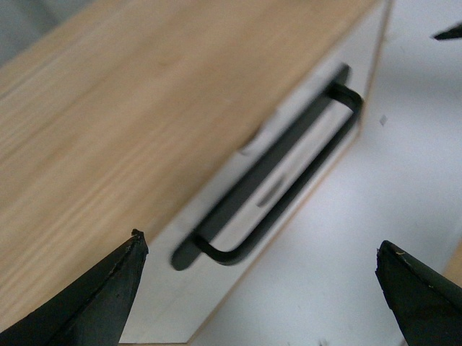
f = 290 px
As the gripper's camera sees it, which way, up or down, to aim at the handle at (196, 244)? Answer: down
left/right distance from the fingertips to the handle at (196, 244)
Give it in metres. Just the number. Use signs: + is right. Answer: -0.031
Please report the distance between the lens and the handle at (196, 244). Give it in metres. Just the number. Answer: 0.190
